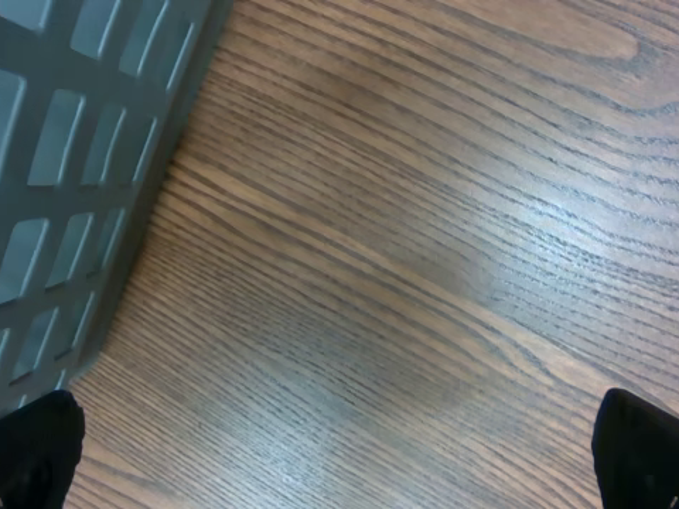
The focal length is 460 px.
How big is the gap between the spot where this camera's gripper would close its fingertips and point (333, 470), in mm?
145

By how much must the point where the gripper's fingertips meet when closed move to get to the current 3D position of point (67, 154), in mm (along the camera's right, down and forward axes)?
(-73, -62, 32)

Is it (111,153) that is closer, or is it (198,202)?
(111,153)

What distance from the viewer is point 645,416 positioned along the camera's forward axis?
74mm

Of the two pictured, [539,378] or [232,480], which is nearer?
[539,378]

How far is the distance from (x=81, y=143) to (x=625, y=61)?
203 mm

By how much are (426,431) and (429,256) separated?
0.082 m

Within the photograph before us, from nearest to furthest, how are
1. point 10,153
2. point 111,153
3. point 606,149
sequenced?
1. point 10,153
2. point 111,153
3. point 606,149

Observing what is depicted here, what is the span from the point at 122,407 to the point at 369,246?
15.6 centimetres

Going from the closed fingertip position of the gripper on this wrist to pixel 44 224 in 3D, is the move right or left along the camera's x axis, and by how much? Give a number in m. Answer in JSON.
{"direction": "left", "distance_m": 0.084}

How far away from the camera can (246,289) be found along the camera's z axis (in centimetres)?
22.0

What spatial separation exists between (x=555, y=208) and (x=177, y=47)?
162 millimetres

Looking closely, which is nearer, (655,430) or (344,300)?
(655,430)

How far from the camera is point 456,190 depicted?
0.201 m

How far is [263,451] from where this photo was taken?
226mm

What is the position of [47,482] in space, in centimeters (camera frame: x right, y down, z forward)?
(-5.7, 4.4, 8.6)

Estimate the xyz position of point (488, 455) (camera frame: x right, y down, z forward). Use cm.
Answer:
(6.8, 9.2, 21.0)

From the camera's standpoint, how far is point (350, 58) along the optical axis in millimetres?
202

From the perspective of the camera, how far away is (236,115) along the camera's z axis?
8.35 inches

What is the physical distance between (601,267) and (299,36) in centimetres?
16.5

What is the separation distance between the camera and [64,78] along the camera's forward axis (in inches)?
4.50

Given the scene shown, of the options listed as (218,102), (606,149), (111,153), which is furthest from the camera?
(218,102)

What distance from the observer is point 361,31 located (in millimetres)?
200

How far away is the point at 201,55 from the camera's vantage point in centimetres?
19.8

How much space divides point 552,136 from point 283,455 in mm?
191

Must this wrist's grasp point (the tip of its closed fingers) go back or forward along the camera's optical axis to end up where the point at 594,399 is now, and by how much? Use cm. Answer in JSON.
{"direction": "back", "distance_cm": 2.3}

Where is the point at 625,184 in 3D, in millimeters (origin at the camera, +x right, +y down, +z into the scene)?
(117, -29, 190)
